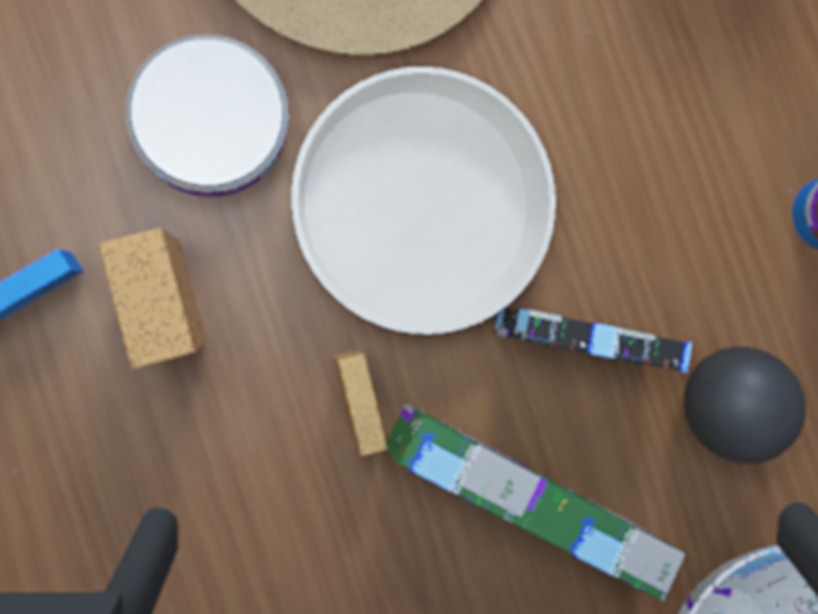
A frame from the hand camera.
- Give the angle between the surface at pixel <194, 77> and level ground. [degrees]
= 0
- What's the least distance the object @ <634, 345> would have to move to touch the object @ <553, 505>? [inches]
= 2.3
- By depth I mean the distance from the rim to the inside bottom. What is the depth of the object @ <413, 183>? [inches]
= 1.1
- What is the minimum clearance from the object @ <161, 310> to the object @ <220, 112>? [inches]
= 1.0
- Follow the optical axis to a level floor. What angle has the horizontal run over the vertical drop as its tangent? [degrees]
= 10
